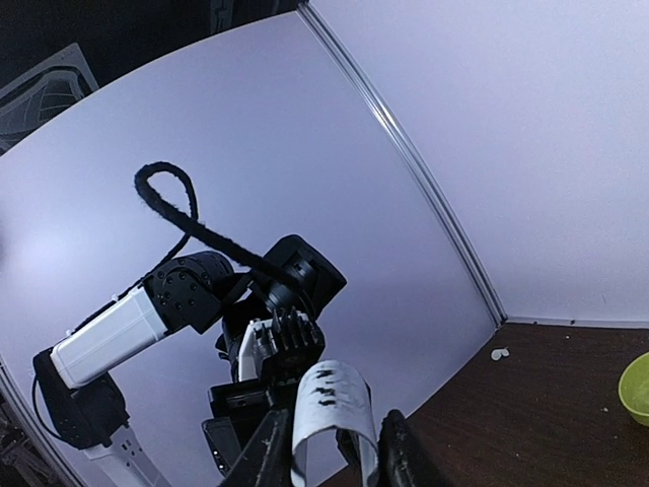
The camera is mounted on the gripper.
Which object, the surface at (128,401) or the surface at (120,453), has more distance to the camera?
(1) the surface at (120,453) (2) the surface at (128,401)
2

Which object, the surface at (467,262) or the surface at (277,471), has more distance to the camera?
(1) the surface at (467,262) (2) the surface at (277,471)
1

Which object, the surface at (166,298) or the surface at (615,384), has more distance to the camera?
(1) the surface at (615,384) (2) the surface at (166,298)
1

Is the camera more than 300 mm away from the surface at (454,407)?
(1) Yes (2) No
1

